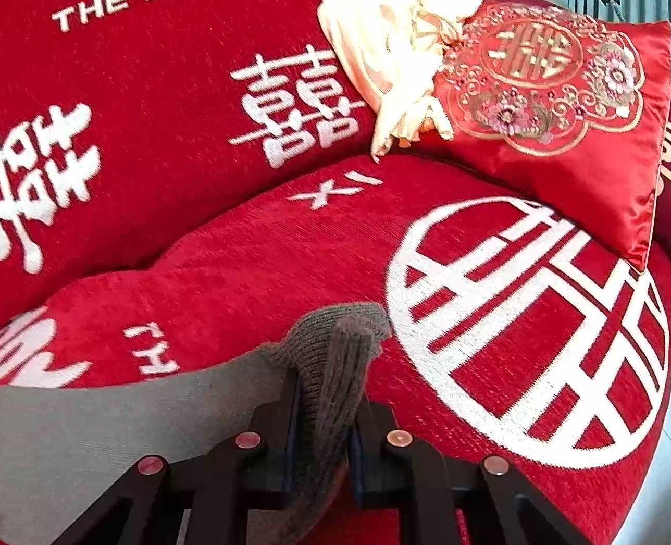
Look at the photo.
Query: Please estimate how far pixel (x=429, y=286) lies from the cushion at (x=563, y=114).
Result: 0.262 meters.
Query: Please estimate how far the red sofa at (x=173, y=99) lies from pixel (x=66, y=265).
Result: 0.217 meters.
Query: Please estimate how far pixel (x=103, y=293) lies from pixel (x=480, y=220).
Result: 0.382 meters.
